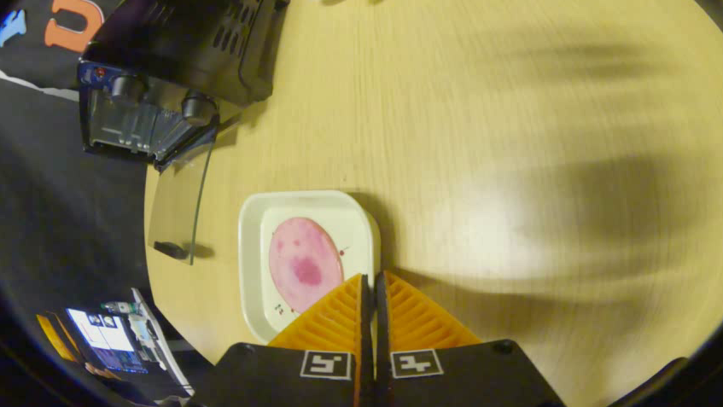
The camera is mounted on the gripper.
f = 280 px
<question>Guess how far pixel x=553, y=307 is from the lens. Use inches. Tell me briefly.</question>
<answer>The z-distance from the camera to pixel x=553, y=307 is 4.2 inches.</answer>
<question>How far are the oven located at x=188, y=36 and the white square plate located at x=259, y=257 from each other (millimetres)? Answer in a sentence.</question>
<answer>The distance of the oven located at x=188, y=36 from the white square plate located at x=259, y=257 is about 244 millimetres.</answer>
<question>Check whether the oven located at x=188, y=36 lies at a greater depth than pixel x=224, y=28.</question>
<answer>No</answer>
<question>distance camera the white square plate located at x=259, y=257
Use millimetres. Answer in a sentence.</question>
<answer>In this image, the depth of the white square plate located at x=259, y=257 is roughly 232 millimetres.</answer>
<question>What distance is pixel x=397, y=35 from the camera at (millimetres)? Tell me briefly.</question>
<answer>The camera is separated from pixel x=397, y=35 by 171 millimetres.</answer>
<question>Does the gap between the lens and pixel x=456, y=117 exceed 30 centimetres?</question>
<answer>No</answer>
